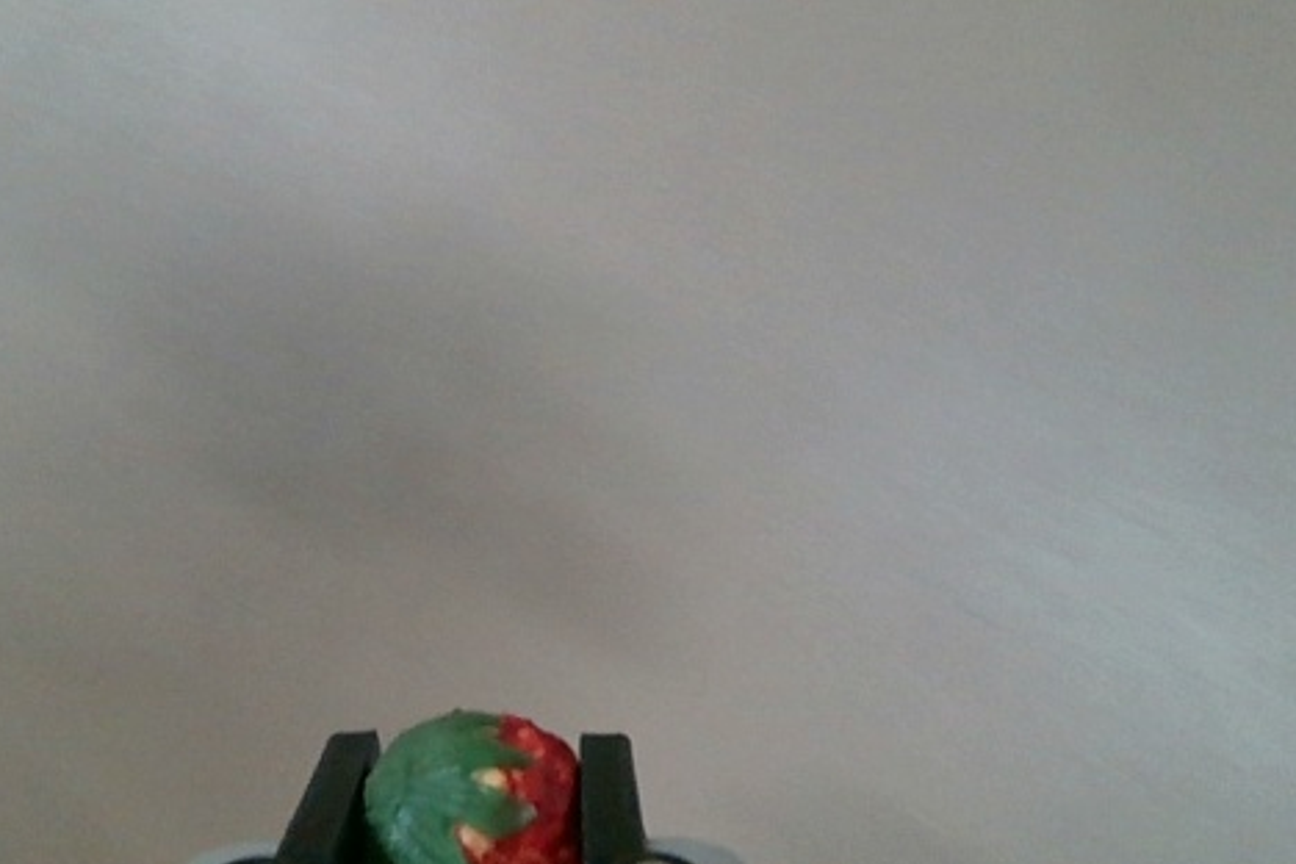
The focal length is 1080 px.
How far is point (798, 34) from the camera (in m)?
0.301
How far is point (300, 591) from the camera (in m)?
0.320
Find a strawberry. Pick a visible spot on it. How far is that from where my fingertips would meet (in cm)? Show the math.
Where the fingertips would meet: at (478, 790), depth ≈ 16.4 cm
Strawberry: at (472, 796), depth ≈ 12.6 cm
Ahead = object depth - fingertip depth = 12.6 - 16.4 = -3.8 cm
Right of the fingertips ≈ 0.2 cm
Down from the fingertips ≈ -1.3 cm
Total distance = √(ahead² + right² + down²) = √((-3.8)² + 0.2² + (-1.3)²) = 4.0 cm
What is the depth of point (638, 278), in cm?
30.6
